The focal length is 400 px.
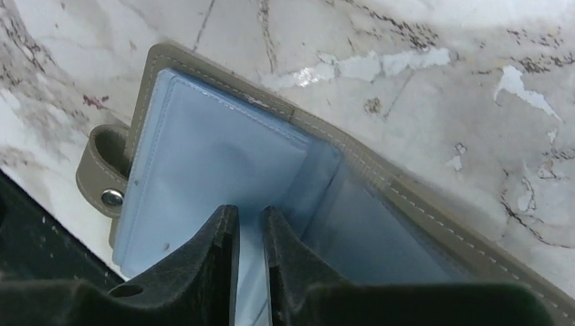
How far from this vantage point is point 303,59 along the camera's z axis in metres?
0.131

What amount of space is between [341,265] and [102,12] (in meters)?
0.133

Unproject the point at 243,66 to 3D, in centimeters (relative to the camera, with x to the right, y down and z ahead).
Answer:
(-1.6, -3.4, 13.8)

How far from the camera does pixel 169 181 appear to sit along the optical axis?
153mm

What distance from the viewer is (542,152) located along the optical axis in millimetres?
117

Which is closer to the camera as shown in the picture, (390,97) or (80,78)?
(390,97)

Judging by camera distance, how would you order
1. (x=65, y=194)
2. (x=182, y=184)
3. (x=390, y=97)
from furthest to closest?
1. (x=65, y=194)
2. (x=182, y=184)
3. (x=390, y=97)

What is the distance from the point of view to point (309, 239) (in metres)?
0.148

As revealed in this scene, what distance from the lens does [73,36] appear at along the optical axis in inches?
6.20

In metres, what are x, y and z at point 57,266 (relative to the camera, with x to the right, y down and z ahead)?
(-0.128, 0.057, 0.211)

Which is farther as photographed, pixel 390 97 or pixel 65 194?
pixel 65 194

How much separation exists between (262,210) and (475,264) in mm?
74

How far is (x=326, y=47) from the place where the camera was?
0.417 feet

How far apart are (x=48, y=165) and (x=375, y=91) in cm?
15.9

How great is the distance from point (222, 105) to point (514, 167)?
9.5cm

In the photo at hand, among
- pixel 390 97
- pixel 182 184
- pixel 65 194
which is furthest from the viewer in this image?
pixel 65 194

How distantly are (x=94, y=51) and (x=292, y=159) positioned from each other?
9.4 cm

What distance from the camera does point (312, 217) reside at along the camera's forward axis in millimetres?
145

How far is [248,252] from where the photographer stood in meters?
0.152

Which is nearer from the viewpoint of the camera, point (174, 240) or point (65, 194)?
point (174, 240)

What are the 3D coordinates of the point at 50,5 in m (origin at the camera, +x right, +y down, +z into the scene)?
(-0.098, -0.065, 0.156)

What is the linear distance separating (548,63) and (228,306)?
0.110 m

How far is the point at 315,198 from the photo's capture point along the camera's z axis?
14.2 cm
